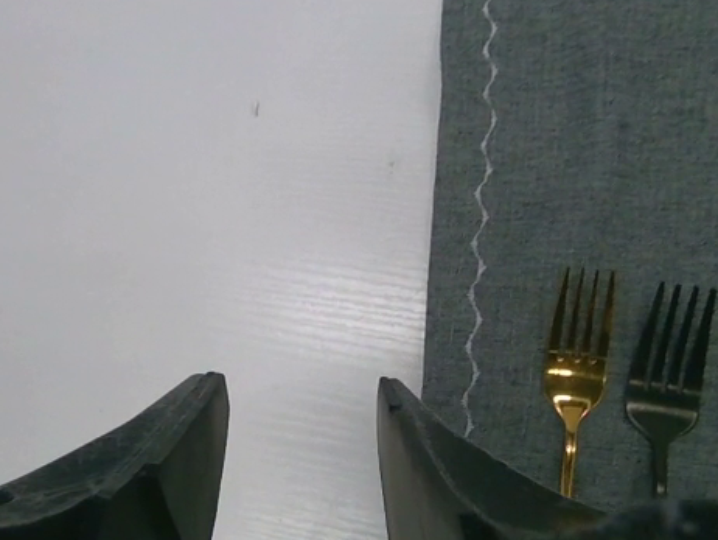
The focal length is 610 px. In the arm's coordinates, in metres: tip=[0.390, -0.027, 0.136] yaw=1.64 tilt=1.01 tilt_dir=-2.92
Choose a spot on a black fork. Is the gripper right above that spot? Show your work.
Black fork: at (669, 363)
Spot straight below the gripper: (375, 383)
Offset right in the image ≈ 0.117 m
Offset up in the image ≈ 0.010 m
Image right, in the arm's axes = (cos(yaw), sin(yaw)) = (cos(1.64), sin(1.64)) = (-0.069, 0.998)
Image up, in the arm's axes = (-sin(yaw), cos(yaw)) = (-0.998, -0.069)
Move = offset right * image right + offset up * image up = 0.117 * (-0.069, 0.998) + 0.010 * (-0.998, -0.069) = (-0.018, 0.116) m
Target = tip + move = (0.390, -0.027) + (-0.018, 0.116) = (0.372, 0.089) m
Length of the move = sqrt((-0.018)^2 + 0.116^2) = 0.117 m
Lined up (within 0.02 m)? 0.117 >= 0.02, so no
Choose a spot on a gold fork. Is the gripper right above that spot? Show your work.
Gold fork: at (575, 358)
Spot straight below the gripper: (375, 383)
Offset right in the image ≈ 0.083 m
Offset up in the image ≈ 0.011 m
Image right, in the arm's axes = (cos(yaw), sin(yaw)) = (cos(1.64), sin(1.64)) = (-0.069, 0.998)
Image up, in the arm's axes = (-sin(yaw), cos(yaw)) = (-0.998, -0.069)
Move = offset right * image right + offset up * image up = 0.083 * (-0.069, 0.998) + 0.011 * (-0.998, -0.069) = (-0.017, 0.082) m
Target = tip + move = (0.390, -0.027) + (-0.017, 0.082) = (0.373, 0.055) m
Length of the move = sqrt((-0.017)^2 + 0.082^2) = 0.084 m
Lined up (within 0.02 m)? 0.084 >= 0.02, so no
